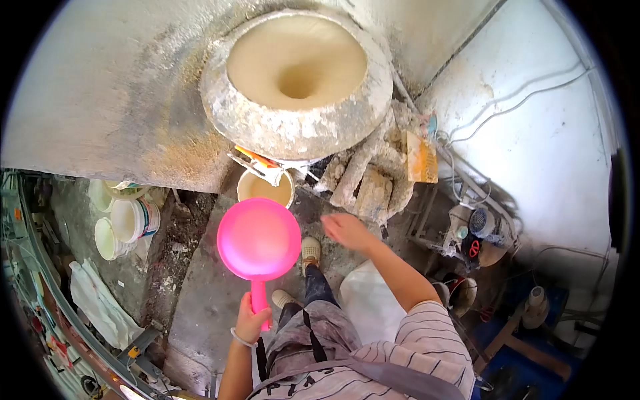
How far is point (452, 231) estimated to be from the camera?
86.2 cm

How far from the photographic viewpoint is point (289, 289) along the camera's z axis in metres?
1.18

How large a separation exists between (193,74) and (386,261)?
699mm

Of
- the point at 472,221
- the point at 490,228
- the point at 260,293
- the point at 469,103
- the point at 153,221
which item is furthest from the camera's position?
the point at 153,221

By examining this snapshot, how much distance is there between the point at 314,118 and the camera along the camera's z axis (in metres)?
0.40

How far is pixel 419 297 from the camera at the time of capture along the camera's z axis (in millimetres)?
337

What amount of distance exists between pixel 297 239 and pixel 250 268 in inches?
5.08

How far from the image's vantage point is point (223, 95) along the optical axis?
0.40 metres

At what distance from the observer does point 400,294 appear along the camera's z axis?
14.58 inches

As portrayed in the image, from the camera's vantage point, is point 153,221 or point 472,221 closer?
point 472,221

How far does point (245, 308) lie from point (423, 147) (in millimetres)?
653

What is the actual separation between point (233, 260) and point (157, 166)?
39.8 cm

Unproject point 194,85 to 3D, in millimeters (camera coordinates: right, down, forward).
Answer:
(-357, -351, 470)

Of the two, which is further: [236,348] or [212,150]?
[212,150]

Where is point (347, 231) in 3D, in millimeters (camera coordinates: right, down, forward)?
(71, 60, 406)

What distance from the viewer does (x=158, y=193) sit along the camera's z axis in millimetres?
1031

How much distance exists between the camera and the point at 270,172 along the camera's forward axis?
0.81 metres

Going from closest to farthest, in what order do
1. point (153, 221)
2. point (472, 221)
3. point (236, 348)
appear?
1. point (236, 348)
2. point (472, 221)
3. point (153, 221)

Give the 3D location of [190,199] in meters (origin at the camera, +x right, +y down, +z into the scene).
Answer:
(-0.802, -0.014, 1.180)

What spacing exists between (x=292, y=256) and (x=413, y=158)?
17.02 inches

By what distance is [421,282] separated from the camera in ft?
1.14

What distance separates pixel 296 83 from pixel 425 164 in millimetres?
449

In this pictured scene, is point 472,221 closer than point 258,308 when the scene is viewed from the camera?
No
